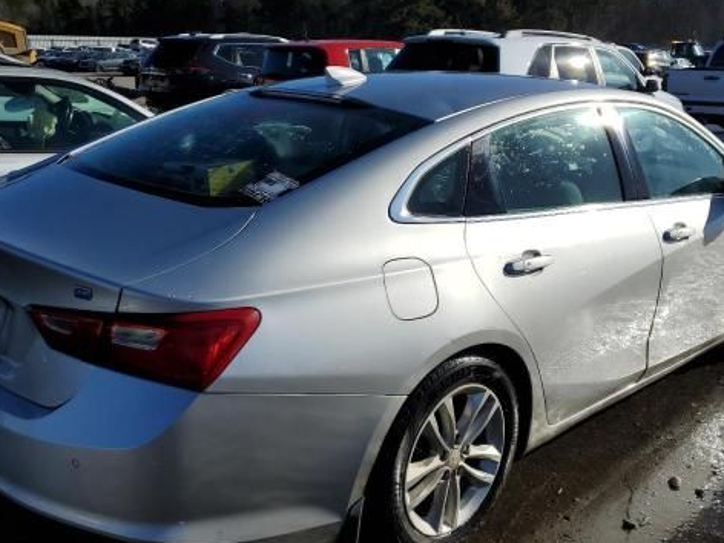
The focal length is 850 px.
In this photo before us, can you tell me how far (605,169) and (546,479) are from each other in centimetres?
127

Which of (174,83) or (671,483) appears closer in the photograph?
(671,483)

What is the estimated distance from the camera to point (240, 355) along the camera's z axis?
6.98 ft

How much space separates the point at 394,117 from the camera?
2954 mm

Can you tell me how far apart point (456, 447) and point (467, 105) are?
121 centimetres

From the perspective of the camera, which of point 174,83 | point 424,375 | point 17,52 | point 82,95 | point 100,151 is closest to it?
point 424,375

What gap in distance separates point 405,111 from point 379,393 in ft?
3.66

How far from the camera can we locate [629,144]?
11.6 ft

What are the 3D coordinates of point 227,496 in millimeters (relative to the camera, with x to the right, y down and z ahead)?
(-340, 571, 2170)

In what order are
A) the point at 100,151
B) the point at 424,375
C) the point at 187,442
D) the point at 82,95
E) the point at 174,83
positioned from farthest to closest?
1. the point at 174,83
2. the point at 82,95
3. the point at 100,151
4. the point at 424,375
5. the point at 187,442

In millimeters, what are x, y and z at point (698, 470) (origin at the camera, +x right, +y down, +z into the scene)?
(1413, 833, 3527)

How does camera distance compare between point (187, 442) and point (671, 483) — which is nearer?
point (187, 442)

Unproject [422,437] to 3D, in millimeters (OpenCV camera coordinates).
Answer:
(191, 523, 2665)

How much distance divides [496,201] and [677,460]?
1.55 meters

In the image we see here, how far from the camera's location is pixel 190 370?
2.09m

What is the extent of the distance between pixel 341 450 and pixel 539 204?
125 cm

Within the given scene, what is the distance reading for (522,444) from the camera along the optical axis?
3067 mm

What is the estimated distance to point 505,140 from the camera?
3.02 metres

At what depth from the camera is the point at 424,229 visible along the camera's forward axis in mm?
2596

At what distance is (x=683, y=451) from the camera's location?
3687mm

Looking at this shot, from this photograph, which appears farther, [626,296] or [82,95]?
[82,95]

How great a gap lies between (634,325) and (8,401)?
7.69 feet

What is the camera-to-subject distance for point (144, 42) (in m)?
61.7
